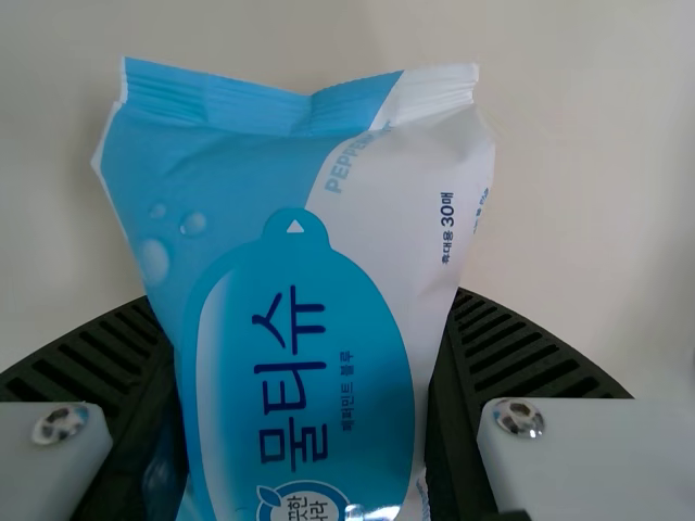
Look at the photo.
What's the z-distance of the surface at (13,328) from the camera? 15.0 centimetres.
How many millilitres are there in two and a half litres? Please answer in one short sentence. There are 2,500 millilitres in two and a half litres.
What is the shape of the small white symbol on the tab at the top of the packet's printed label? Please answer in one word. Triangle
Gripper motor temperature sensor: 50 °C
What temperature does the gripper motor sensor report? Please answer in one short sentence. The gripper motor sensor reports 50 °C.
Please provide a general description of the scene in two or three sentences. A blue and white soft packet with Korean text stands out in the centre of the view, against a plain, pale surface. Black slotted gripper fingers are visible on either side of it, with light grey parts bearing shiny screws at the lower left and lower right.
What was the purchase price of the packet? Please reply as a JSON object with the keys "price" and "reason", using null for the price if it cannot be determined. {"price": null, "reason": "The purchase price cannot be determined from the photo."}
